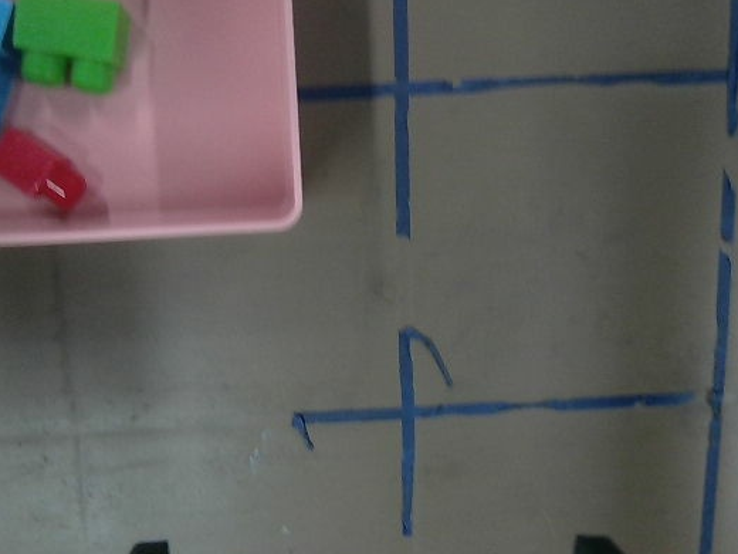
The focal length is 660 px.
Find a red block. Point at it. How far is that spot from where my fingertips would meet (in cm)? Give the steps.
Where the fingertips would meet: at (367, 553), depth ≈ 16.0 cm
Red block: at (27, 162), depth ≈ 42.9 cm
Ahead = object depth − fingertip depth = 42.9 − 16.0 = 26.9 cm
Right of the fingertips ≈ -20.1 cm
Down from the fingertips ≈ -15.7 cm
Total distance = √(ahead² + right² + down²) = √(26.9² + (-20.1)² + (-15.7)²) = 37.1 cm
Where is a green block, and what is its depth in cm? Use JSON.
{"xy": [75, 31], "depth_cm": 41.1}
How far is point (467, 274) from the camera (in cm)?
48.5
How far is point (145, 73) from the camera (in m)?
0.451
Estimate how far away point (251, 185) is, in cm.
46.7
